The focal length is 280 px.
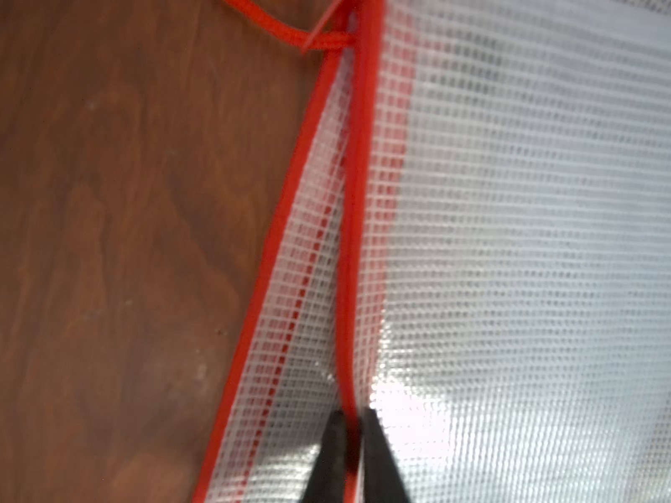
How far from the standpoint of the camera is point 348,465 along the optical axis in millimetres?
89

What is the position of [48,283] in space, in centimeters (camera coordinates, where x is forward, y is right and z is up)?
(8.2, -7.7, -0.8)

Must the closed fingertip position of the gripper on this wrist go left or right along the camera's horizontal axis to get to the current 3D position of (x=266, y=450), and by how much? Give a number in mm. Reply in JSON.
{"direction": "left", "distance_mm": 30}

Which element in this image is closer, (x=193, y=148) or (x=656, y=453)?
(x=193, y=148)

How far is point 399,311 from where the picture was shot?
88 millimetres

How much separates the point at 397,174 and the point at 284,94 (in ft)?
0.121

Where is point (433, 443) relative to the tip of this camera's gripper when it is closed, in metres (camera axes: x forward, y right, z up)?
(0.003, 0.027, -0.013)

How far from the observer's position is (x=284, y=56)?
0.250ft

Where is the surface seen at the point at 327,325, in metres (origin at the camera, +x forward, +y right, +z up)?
(0.089, -0.002, -0.022)

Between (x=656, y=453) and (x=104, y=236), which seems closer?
(x=104, y=236)

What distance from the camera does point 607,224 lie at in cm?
8.7

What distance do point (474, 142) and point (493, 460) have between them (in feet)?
0.350

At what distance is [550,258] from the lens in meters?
0.087

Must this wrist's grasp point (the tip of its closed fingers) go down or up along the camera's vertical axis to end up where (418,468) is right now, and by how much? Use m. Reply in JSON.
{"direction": "down", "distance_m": 0.021}

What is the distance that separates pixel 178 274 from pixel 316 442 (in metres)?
0.067

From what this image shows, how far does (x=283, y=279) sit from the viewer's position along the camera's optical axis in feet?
0.279

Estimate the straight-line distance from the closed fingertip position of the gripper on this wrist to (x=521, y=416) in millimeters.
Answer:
61

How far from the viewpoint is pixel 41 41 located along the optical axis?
7.4 cm

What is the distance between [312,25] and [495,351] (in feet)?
0.354

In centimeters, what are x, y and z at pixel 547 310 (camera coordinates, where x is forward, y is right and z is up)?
(9.1, 7.3, -1.9)

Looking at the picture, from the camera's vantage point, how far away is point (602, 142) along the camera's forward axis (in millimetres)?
83

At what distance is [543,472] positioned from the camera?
102mm

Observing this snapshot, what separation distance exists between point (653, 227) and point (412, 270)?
0.286ft

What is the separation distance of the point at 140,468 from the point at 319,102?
0.117 metres
